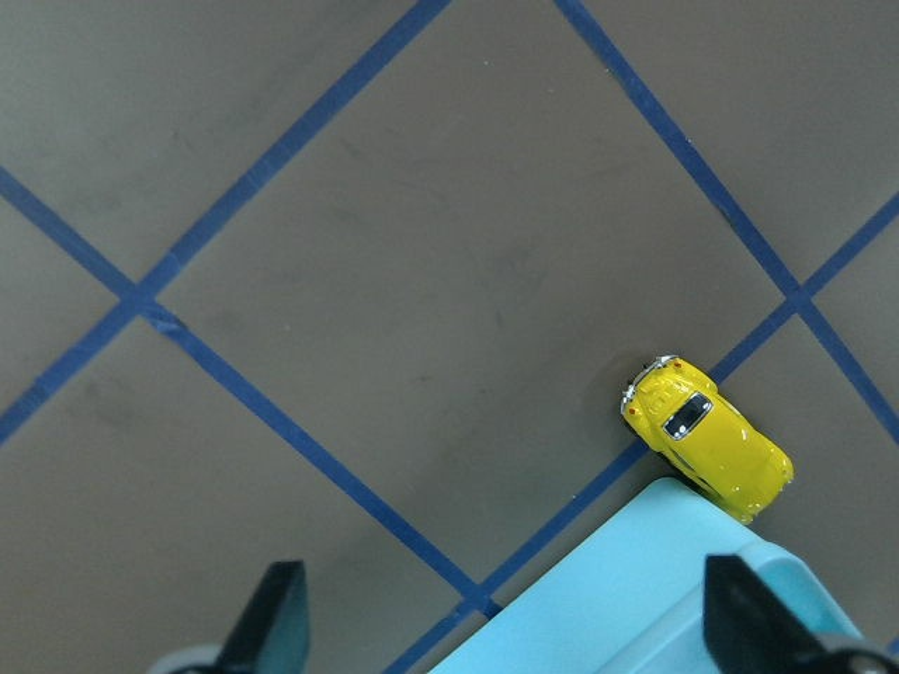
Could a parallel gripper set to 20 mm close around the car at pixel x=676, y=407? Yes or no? No.
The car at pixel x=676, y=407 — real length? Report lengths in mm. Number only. 99
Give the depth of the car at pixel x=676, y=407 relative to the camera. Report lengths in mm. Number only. 324
